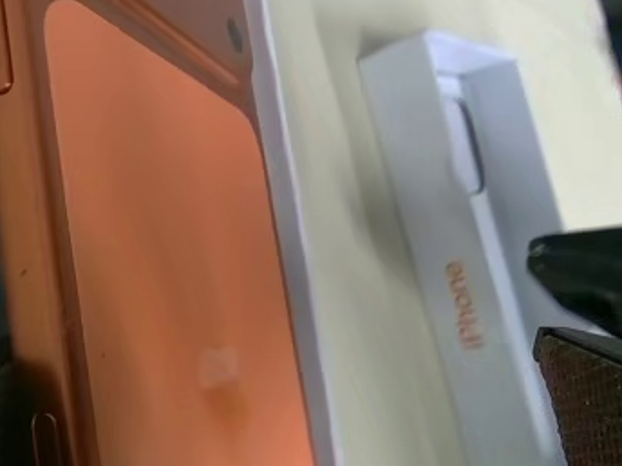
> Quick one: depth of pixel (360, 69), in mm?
Pixel (360, 69) sits about 269 mm away.
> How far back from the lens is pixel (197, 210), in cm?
It's about 12.0 cm away.
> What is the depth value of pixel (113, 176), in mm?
Around 96 mm.
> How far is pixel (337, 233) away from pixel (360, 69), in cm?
It comes to 7.1 cm.
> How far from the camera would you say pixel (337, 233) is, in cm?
Depth: 23.1 cm.
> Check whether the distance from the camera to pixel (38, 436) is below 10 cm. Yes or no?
yes
